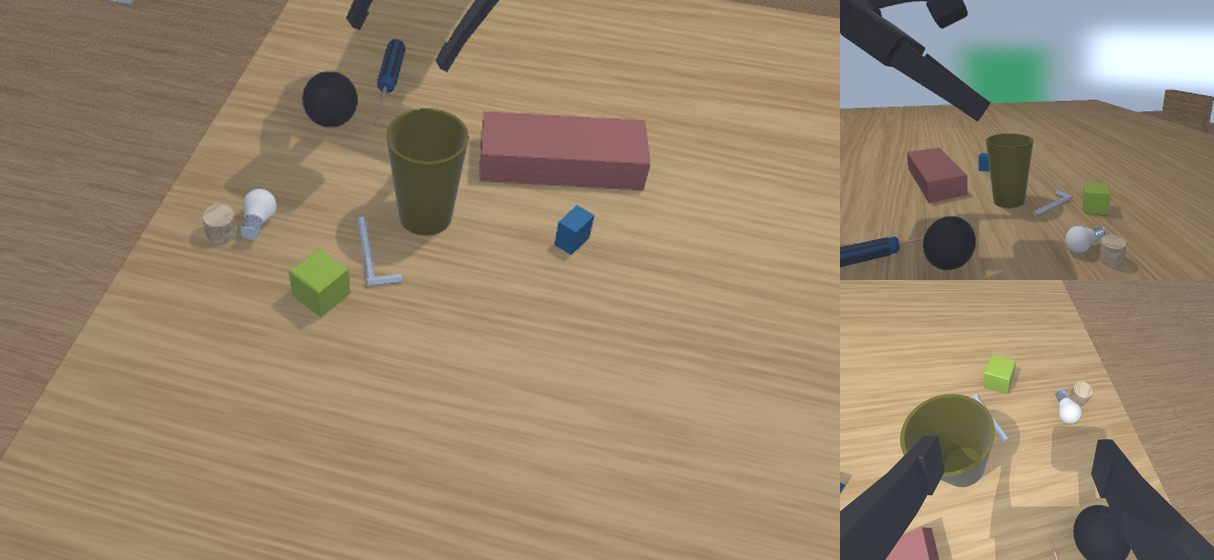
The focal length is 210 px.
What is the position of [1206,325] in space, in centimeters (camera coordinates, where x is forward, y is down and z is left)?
(211.0, -93.4, -176.2)

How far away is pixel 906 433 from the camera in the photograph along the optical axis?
16.9 centimetres

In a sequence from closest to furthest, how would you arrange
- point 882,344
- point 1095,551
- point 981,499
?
point 1095,551
point 981,499
point 882,344

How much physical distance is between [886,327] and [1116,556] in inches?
17.21

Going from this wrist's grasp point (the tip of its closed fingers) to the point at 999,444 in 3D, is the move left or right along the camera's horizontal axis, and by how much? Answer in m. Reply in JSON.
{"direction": "left", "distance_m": 0.031}

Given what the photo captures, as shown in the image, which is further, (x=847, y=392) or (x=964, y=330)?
(x=964, y=330)

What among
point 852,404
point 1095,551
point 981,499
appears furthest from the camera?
point 852,404

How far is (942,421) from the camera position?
0.21 meters

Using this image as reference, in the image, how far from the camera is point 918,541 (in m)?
0.19

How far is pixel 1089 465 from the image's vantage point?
285 millimetres

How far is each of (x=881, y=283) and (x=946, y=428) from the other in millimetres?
359

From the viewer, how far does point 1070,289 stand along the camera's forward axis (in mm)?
2059

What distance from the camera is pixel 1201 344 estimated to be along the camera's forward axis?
1958mm

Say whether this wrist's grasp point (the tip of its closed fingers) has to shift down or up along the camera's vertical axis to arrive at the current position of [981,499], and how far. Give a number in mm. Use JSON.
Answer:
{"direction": "down", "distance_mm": 73}

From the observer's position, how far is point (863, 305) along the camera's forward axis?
36.0 cm

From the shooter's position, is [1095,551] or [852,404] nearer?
[1095,551]

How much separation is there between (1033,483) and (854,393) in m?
0.26

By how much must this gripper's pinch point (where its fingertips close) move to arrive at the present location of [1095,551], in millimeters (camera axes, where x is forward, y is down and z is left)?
(82, 102, -68)

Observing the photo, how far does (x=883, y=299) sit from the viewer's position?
37.3 centimetres

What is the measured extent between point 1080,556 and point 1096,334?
6.175 ft

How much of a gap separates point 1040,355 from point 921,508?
280mm

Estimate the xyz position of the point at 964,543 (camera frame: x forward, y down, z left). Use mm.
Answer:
(225, 130, 65)

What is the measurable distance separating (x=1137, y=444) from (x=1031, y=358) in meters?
0.21

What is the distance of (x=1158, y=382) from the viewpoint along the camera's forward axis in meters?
1.65

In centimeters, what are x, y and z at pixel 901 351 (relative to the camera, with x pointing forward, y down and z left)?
(32.7, -10.5, 19.1)

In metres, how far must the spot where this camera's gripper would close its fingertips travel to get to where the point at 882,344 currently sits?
0.33

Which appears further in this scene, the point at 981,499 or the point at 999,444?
the point at 999,444
